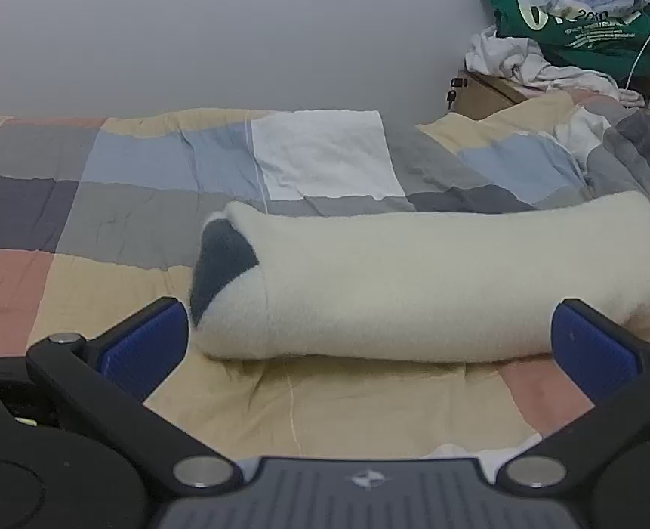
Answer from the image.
Any idea how far the point at (441,280) is from the point at (23,34)? Report lengths in metres.
~1.238 metres
Guess how far the point at (23,34) is from the lens. Report lengths in metres.
~1.157 metres
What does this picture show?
A long cream-coloured plush cushion with a dark patch at one end lies on a patchwork-patterned bed cover, seen from behind a black gripper with blue pads, with a green bag and white cloth in the far corner.
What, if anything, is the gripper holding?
The gripper is open and isn't holding anything.
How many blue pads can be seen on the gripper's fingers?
There are two blue pads.
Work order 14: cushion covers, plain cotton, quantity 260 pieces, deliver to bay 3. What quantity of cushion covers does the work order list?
260 pieces
